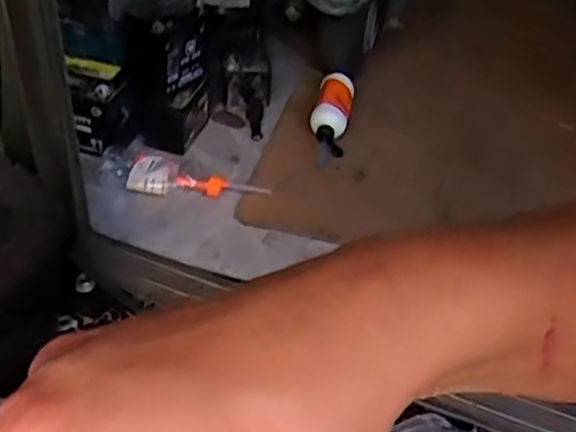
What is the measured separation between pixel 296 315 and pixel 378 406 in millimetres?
30

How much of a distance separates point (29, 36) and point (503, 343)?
0.733 meters

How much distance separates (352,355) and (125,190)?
951mm

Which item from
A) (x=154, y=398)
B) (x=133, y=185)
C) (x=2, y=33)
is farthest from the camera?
(x=133, y=185)

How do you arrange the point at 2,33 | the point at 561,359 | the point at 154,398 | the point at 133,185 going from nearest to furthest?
1. the point at 154,398
2. the point at 561,359
3. the point at 2,33
4. the point at 133,185

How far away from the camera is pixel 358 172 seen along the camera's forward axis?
1199 millimetres

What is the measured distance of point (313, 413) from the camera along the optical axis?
6.49 inches

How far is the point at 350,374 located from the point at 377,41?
1.264m

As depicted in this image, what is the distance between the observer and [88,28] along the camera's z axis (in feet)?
3.649

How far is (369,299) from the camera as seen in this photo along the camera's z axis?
176 mm

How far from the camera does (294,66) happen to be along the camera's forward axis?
137.5 cm

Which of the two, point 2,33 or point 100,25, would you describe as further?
point 100,25

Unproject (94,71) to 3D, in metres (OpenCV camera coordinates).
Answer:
(-0.301, -0.225, 1.112)

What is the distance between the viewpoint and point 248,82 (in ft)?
4.221

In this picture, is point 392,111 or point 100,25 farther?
point 392,111

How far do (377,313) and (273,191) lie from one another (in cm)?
92.6

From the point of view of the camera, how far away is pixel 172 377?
0.545ft

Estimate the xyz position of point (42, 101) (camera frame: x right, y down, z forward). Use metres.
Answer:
(-0.289, -0.135, 0.846)

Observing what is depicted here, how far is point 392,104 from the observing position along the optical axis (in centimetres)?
142.7

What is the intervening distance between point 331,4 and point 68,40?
1.438 feet

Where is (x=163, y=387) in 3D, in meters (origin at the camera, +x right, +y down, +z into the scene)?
(-0.029, 0.040, 0.165)

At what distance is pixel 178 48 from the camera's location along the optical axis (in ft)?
3.543

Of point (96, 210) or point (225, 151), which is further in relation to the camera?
point (225, 151)
